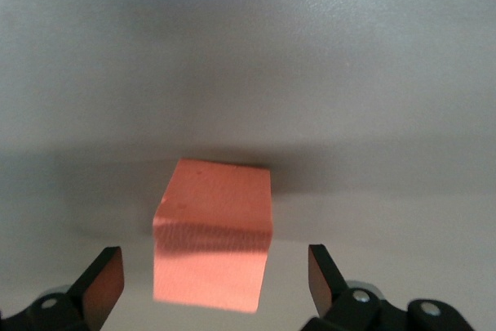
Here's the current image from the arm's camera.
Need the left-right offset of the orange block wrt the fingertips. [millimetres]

Left by 1 mm.

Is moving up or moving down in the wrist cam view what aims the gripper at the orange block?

Up.

